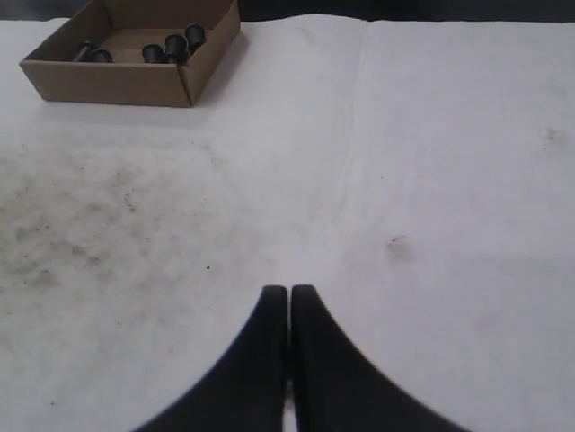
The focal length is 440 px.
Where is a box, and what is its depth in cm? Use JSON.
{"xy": [116, 80], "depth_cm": 37.4}
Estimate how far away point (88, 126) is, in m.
0.365
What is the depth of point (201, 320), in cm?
23.4
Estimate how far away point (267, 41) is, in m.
0.438
